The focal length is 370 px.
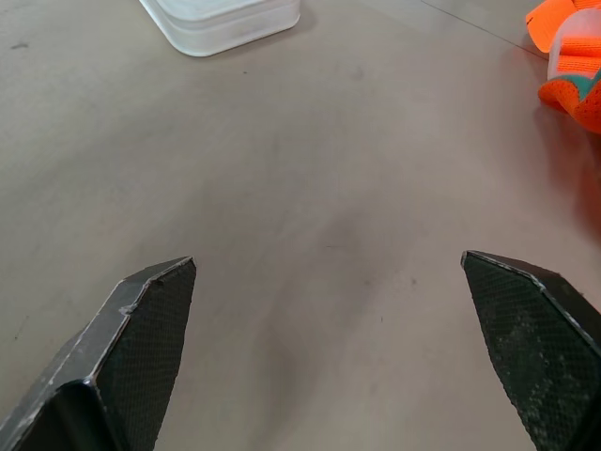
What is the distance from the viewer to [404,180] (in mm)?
185

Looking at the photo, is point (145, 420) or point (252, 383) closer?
point (145, 420)

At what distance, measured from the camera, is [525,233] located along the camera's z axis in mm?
176

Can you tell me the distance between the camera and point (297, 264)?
0.158 m

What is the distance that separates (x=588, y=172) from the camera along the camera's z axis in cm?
19.9

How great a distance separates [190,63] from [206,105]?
0.037 m

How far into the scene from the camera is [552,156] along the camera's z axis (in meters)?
0.203

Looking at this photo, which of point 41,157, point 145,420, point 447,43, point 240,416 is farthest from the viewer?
point 447,43

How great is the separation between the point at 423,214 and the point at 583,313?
114 mm

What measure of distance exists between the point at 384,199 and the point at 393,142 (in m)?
0.038

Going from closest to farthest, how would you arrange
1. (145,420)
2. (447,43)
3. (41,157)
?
(145,420), (41,157), (447,43)

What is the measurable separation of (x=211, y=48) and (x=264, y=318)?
0.160 meters

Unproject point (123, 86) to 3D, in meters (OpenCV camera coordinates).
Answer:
(-0.094, -0.076, 0.201)

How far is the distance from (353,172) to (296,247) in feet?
0.170

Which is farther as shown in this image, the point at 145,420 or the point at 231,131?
the point at 231,131

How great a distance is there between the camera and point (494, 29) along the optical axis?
262 millimetres

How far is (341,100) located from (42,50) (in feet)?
0.571

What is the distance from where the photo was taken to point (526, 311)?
0.244 feet

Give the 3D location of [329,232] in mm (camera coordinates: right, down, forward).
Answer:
(15, 3, 167)

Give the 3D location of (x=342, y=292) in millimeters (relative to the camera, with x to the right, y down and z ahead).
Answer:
(19, 28, 153)

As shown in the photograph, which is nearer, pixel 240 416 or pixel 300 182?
pixel 240 416

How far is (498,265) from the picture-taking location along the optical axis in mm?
85

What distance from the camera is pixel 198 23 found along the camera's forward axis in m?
0.193
